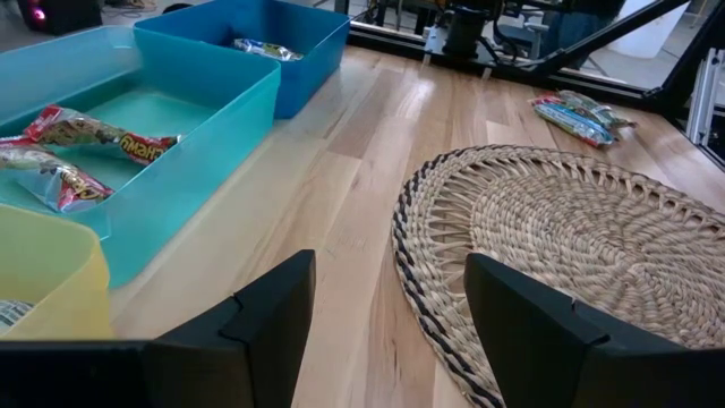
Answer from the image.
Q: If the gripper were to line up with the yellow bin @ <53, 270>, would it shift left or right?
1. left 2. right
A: 1
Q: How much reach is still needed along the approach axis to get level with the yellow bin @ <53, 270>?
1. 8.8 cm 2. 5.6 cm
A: 2
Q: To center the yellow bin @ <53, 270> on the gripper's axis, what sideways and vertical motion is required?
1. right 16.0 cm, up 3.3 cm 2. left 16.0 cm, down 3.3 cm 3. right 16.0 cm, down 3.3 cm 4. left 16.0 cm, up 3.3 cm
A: 2
